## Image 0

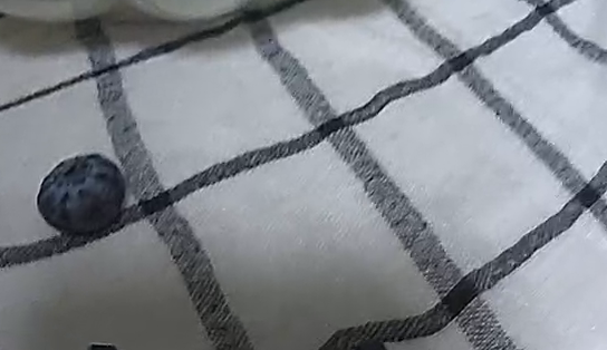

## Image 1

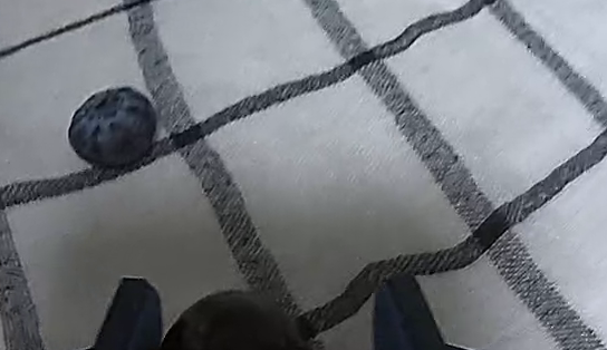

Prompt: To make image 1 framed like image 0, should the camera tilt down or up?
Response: Up.

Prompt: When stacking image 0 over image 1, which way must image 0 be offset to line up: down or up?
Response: Up.

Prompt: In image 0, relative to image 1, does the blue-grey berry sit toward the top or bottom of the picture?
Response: Bottom.

